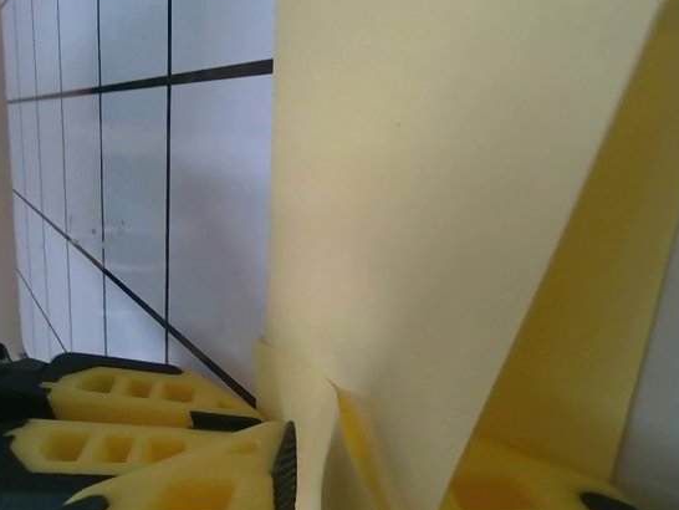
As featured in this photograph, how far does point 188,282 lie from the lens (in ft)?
0.614

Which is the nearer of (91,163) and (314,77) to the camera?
(314,77)

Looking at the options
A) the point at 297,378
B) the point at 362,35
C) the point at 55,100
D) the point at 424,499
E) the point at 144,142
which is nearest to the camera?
the point at 424,499

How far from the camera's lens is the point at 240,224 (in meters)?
0.152

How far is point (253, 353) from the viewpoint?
151 mm

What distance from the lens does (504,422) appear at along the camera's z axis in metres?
0.085

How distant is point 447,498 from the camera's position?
0.062 metres

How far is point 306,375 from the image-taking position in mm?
120

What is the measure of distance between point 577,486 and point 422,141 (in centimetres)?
5.9

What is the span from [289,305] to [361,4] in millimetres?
73

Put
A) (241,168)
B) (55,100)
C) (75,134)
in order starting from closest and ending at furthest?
(241,168), (75,134), (55,100)

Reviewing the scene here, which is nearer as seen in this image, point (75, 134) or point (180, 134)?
point (180, 134)

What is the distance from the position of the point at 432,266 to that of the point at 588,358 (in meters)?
0.027

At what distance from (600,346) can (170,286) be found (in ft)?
0.557

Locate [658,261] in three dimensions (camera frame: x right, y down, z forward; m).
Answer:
(0.042, 0.001, 0.065)

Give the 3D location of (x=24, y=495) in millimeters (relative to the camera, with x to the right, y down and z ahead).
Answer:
(-65, 50, 98)

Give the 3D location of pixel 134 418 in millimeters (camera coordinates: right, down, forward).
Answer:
(-57, 46, 134)

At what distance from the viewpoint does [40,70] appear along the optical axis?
39.3 cm

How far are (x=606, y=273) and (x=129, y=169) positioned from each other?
218mm

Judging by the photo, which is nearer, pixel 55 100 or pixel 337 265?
pixel 337 265

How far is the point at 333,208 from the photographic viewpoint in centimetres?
11.0

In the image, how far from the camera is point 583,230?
72 millimetres

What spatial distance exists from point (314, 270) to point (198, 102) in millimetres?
88
